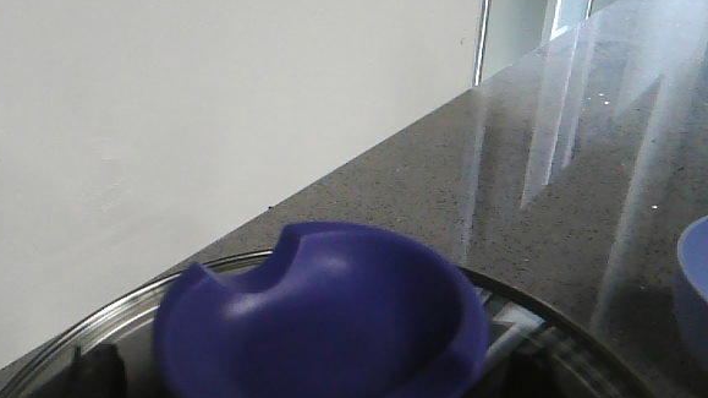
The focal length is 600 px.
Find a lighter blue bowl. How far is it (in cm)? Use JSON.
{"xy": [687, 271], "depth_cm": 31.4}
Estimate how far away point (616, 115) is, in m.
0.66
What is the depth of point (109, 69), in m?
0.35
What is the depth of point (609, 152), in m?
0.59
